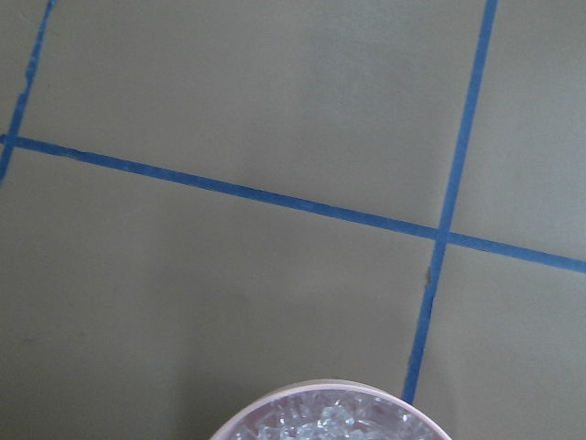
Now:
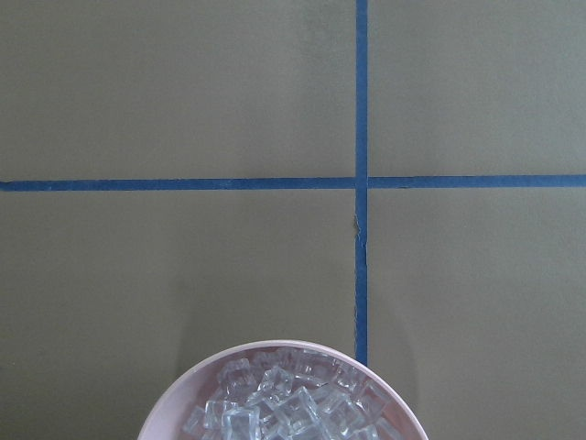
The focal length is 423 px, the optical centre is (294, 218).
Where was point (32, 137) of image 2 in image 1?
[117, 110]
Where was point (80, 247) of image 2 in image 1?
[144, 233]
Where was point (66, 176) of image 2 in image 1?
[144, 158]
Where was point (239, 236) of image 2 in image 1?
[309, 261]
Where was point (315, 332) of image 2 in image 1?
[365, 372]
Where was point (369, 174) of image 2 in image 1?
[451, 229]
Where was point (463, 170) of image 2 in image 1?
[541, 247]
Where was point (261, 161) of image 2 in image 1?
[347, 191]
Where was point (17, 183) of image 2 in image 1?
[91, 153]
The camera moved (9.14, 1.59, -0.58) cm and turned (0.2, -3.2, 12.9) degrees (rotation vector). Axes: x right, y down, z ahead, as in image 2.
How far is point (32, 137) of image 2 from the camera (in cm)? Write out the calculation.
Match in image 1: (117, 110)
Lens distortion: small
Corrected for the turn = (117, 110) rotated by (-0.2, 3.2, -12.9) degrees = (125, 153)
Parallax in x = 125 - 32 = 93 px
Pixels from centre = 125 - 294 = -169 px
Depth = (focal length × move right - pixels from centre × move ahead) / parallax = (423 × 9.14 - (-169) × (-0.58)) / 93 = (3866.22 - 98.02) / 93 = 3768.2 / 93 = 40.5 cm
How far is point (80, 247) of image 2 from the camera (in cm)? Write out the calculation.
Match in image 1: (144, 233)
Lens distortion: small
Corrected for the turn = (144, 233) rotated by (-0.2, 3.2, -12.9) degrees = (177, 264)
Parallax in x = 177 - 80 = 97 px
Pixels from centre = 177 - 294 = -117 px
Depth = (focal length × move right - pixels from centre × move ahead) / parallax = (423 × 9.14 - (-117) × (-0.58)) / 97 = (3866.22 - 67.86) / 97 = 3798.36 / 97 = 39.2 cm
